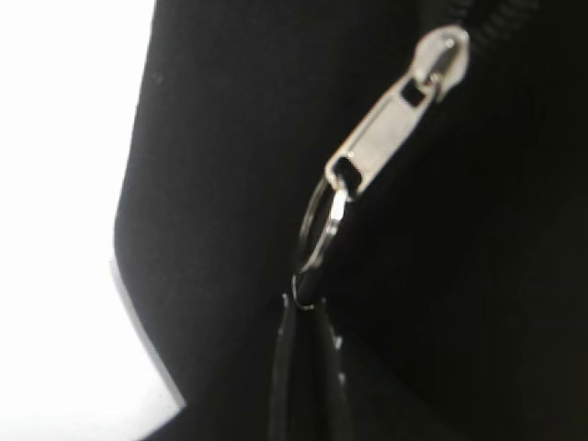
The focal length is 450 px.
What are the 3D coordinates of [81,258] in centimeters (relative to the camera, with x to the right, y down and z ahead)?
(-8.7, 2.1, 18.4)

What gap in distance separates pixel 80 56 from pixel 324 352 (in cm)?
26.8

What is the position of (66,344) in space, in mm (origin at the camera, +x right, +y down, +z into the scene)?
(-80, 48, 159)

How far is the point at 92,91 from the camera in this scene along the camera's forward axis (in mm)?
262

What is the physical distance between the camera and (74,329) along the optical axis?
16.3 centimetres

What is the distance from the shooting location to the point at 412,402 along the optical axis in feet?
0.237

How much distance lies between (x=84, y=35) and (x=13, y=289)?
19.8cm

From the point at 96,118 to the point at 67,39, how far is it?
86mm

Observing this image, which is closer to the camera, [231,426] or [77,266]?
[231,426]

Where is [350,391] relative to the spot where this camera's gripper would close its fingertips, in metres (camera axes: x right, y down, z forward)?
(0.007, -0.002, -0.046)

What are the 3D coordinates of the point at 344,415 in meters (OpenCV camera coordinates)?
(0.007, 0.031, 0.067)

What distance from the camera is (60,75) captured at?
0.867 feet

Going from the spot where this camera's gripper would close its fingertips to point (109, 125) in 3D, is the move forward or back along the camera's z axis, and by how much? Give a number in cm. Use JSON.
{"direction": "forward", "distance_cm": 12.5}

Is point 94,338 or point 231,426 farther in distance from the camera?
point 94,338

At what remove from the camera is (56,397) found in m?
0.147

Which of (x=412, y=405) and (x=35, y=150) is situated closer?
(x=412, y=405)

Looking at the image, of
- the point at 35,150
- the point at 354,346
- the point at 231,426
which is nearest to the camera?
the point at 231,426

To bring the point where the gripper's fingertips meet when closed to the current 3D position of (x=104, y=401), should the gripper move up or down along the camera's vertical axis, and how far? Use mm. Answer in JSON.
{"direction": "down", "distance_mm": 31}

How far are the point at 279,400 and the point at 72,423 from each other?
10.5 cm

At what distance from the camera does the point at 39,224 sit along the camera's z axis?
0.626 feet

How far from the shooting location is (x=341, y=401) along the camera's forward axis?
2.83 inches

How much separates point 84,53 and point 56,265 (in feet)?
0.542

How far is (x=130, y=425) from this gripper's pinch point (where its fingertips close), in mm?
72

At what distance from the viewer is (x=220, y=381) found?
0.255 feet

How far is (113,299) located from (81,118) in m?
0.117

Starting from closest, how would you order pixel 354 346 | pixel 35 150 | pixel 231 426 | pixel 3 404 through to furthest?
pixel 231 426 < pixel 354 346 < pixel 3 404 < pixel 35 150

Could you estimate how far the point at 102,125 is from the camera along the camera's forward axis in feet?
0.799
